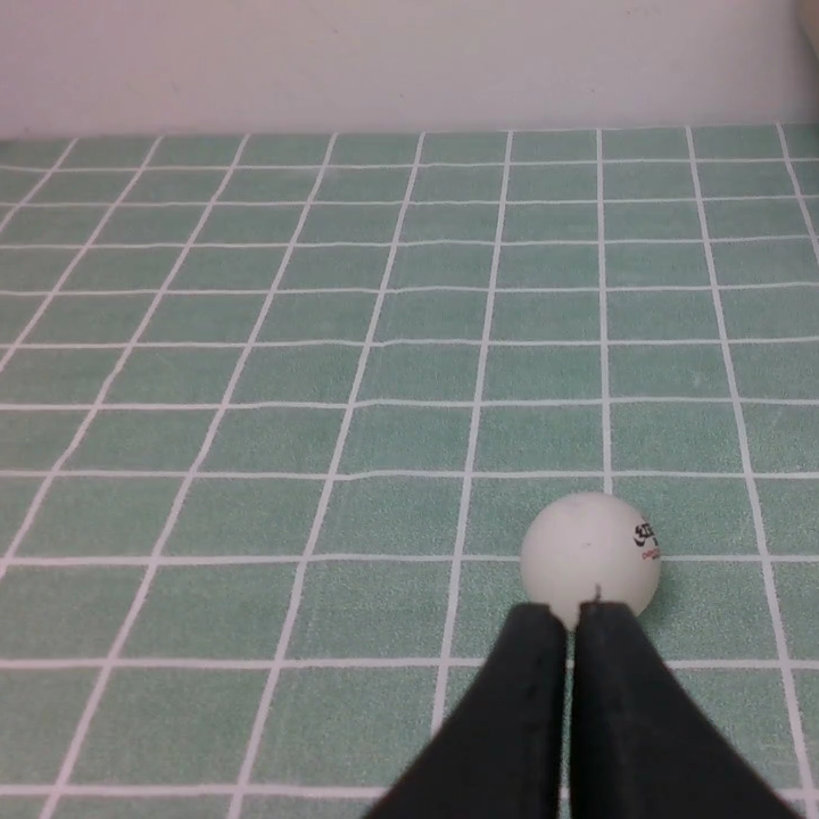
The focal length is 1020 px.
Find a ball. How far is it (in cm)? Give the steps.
Location: (590, 542)
Endpoints: (521, 574), (657, 541)
Size in the image = √((657 − 521)² + (574 − 541)²) = 140 px
True size ≈ 3.8 cm
Depth = focal length × true size / size in the image = 1020 × 3.8 / 140 = 27.7 cm
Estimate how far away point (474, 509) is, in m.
0.323
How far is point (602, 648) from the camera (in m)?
0.101
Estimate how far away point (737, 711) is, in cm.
26.4
